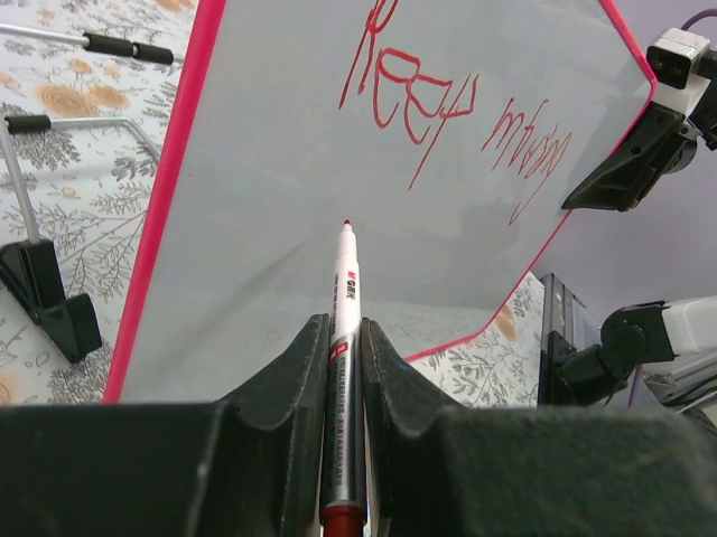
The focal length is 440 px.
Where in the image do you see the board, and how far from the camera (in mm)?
[258, 201], 178 mm

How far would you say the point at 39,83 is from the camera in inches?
13.42

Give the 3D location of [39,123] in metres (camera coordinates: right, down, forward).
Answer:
(-0.220, -0.106, 0.307)

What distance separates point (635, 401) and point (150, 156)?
2.546 ft

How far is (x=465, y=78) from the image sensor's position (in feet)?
0.691

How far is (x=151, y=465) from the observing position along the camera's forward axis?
3.1cm

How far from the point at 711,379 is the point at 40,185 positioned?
3.200 ft

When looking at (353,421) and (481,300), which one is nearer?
(353,421)

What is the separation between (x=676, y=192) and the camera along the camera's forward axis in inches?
26.97

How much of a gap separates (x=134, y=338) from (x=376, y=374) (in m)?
0.128

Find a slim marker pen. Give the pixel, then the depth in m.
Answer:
(346, 285), 0.153 m

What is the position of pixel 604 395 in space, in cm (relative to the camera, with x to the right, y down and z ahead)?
(31.5, 15.2, 53.8)

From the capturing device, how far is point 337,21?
5.96 inches

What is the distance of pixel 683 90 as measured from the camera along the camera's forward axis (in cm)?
39.6

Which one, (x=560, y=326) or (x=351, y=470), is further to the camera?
(x=560, y=326)

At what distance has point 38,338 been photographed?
232 mm

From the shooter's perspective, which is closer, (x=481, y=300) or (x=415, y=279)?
(x=415, y=279)

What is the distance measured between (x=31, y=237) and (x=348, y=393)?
200 millimetres

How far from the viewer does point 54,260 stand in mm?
225
